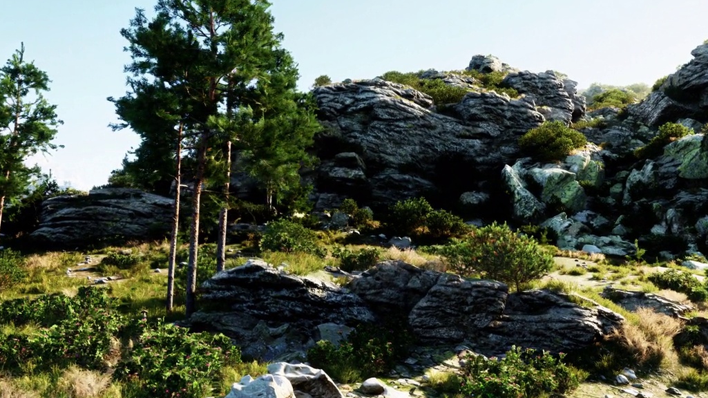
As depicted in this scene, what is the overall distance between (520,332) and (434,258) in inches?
251

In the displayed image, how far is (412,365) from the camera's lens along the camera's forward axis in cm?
1116

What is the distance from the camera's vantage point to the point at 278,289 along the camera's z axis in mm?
13918

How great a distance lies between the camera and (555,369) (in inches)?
394

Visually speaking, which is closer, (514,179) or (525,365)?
(525,365)

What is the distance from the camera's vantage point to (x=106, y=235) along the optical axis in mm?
26930

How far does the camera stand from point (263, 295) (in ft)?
45.6

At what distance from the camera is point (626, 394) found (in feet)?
32.8

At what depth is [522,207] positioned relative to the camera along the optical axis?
105ft

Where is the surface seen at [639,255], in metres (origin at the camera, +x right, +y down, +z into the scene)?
(15.55, 3.03, 23.21)

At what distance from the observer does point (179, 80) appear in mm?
15494

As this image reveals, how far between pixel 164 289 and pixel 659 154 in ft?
123

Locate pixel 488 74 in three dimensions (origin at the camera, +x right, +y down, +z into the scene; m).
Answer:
(17.68, -16.43, 54.76)

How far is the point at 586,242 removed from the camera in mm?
27648

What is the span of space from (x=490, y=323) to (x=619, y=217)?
2331 cm

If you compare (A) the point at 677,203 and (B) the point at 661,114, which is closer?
(A) the point at 677,203

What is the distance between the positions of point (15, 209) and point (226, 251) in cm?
1568

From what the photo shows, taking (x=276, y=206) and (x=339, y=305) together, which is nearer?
(x=339, y=305)

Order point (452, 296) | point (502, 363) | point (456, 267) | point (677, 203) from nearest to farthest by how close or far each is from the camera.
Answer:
point (502, 363) → point (452, 296) → point (456, 267) → point (677, 203)

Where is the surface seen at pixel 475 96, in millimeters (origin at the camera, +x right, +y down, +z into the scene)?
(11754, -9968, 40214)

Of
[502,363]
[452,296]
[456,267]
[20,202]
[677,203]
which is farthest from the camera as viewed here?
[677,203]

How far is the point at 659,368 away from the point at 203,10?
18.3 meters

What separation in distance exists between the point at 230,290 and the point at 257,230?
41.6ft
